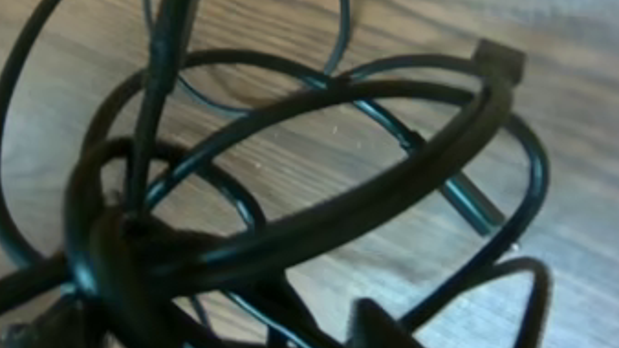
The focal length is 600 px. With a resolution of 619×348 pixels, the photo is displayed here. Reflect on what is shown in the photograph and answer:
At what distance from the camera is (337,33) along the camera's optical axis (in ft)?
0.84

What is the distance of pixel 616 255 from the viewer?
9.26 inches

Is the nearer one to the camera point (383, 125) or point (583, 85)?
point (583, 85)

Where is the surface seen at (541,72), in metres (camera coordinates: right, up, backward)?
(0.084, 0.038, -0.227)

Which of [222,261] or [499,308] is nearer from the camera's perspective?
[222,261]

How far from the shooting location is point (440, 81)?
24.6 cm

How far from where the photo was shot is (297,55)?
27.0cm

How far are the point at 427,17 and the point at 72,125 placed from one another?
0.755ft

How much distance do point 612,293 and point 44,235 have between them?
336mm

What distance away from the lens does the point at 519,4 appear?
22.3 cm

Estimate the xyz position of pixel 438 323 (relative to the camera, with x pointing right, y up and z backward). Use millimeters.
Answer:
(55, -64, -277)

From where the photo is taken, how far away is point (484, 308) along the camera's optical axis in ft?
0.87

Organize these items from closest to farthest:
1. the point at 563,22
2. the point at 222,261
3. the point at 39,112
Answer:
the point at 222,261 < the point at 563,22 < the point at 39,112

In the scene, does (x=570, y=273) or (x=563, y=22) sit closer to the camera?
(x=563, y=22)

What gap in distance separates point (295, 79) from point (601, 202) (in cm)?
13.1

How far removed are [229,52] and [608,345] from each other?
0.645 ft

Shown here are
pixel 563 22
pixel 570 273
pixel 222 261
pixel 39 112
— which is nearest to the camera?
pixel 222 261

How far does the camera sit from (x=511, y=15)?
225 mm

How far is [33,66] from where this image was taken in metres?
0.36

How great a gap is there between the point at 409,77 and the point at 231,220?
12.4 cm

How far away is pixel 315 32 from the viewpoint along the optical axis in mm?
263

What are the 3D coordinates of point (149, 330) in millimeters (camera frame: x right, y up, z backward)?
(-24, -23, -88)

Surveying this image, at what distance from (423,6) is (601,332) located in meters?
0.14
